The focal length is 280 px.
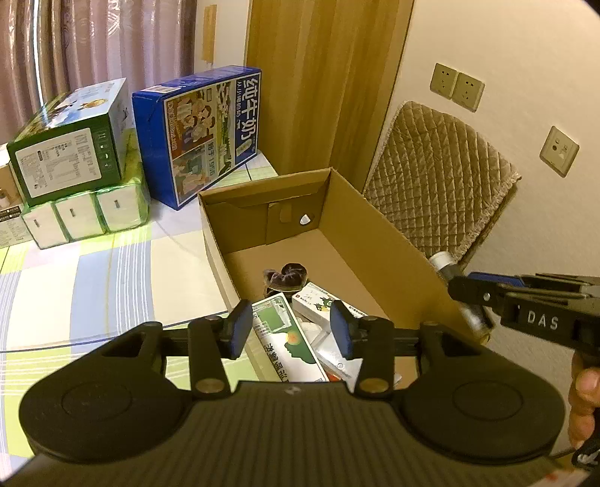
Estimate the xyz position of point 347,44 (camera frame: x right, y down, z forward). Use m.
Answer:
(0.152, -0.535, 0.629)

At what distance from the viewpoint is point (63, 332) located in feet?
0.977

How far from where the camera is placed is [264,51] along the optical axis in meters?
0.562

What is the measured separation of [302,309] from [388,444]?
336 mm

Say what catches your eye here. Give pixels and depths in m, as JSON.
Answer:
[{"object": "green carton", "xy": [64, 161], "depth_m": 0.326}, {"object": "cardboard box", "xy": [368, 232], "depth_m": 0.400}, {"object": "green-and-white packet", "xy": [285, 336], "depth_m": 0.284}, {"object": "white carton", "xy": [323, 300], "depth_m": 0.371}]

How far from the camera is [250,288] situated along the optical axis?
0.412m

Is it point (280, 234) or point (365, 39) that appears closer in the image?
point (280, 234)

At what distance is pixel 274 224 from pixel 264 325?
203mm

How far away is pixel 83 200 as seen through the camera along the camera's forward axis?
0.380 meters

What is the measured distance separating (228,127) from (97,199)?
30.3 centimetres

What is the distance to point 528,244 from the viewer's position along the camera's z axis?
20.81 inches

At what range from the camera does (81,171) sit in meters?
0.354

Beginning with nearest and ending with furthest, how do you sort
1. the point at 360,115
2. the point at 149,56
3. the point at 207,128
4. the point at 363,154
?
the point at 207,128
the point at 360,115
the point at 363,154
the point at 149,56

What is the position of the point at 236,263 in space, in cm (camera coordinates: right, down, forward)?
(-8.9, 4.0, 44.2)

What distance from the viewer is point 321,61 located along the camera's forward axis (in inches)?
25.25

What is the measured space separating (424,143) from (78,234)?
2.870ft

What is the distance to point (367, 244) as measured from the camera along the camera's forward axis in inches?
16.05

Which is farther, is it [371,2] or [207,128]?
[371,2]
